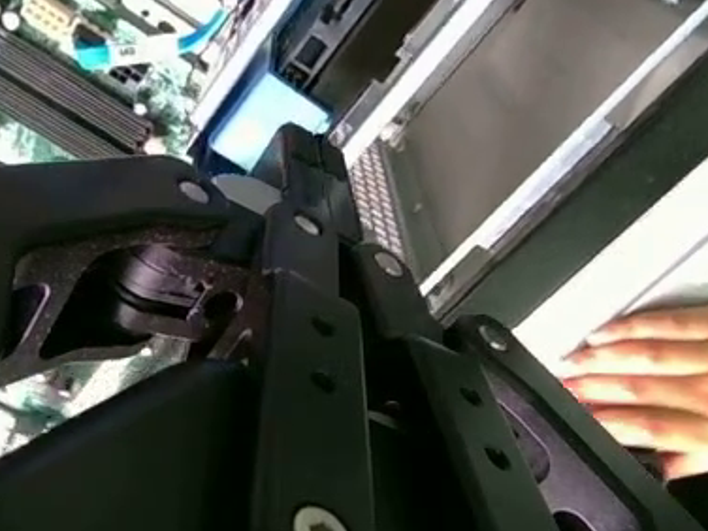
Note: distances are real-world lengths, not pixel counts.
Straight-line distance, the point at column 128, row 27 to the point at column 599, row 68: 199 mm.
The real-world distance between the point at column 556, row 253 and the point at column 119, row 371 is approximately 287 mm.
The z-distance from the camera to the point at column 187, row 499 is 71 mm.
